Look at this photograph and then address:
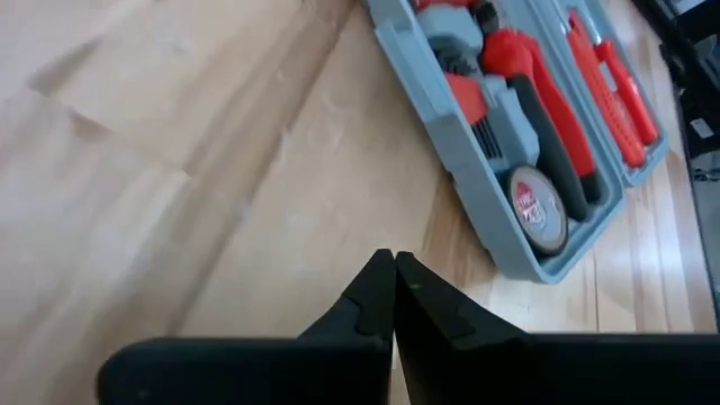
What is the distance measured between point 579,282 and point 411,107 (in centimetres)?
14.5

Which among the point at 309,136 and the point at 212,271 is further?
the point at 309,136

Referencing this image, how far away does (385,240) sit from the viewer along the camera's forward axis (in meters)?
0.14

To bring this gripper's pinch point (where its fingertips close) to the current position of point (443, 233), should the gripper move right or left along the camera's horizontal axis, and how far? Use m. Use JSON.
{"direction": "right", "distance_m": 0.026}

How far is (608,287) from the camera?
231mm

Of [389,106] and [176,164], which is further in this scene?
[389,106]

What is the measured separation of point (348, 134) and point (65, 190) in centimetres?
9.5

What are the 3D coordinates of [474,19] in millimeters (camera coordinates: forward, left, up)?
(197, -60, 101)

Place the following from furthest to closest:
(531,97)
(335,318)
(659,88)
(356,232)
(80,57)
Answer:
(659,88) → (531,97) → (356,232) → (80,57) → (335,318)

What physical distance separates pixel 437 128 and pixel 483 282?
0.07m

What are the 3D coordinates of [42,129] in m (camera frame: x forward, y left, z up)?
(0.094, 0.083, 0.020)

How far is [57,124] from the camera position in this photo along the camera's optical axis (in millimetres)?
96

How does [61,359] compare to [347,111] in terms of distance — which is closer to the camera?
[61,359]

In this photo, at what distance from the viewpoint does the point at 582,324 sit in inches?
7.99

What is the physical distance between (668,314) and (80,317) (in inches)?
13.74

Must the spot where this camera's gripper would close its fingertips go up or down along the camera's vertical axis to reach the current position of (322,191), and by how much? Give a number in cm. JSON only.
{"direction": "up", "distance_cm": 2.4}

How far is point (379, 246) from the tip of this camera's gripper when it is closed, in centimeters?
3.4

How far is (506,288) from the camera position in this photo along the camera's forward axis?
0.18 m

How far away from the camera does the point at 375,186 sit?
0.497 ft

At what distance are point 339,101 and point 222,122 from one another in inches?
2.04

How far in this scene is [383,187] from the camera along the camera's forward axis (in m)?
0.15

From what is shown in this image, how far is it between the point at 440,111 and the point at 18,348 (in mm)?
148

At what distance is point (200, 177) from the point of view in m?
0.11

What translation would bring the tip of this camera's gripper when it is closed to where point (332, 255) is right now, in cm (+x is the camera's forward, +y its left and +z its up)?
(2.1, 2.1, 0.1)

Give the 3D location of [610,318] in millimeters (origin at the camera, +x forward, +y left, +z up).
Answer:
(221, -151, -69)

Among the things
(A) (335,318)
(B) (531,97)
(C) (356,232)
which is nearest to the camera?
(A) (335,318)

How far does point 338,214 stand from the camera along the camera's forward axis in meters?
0.14
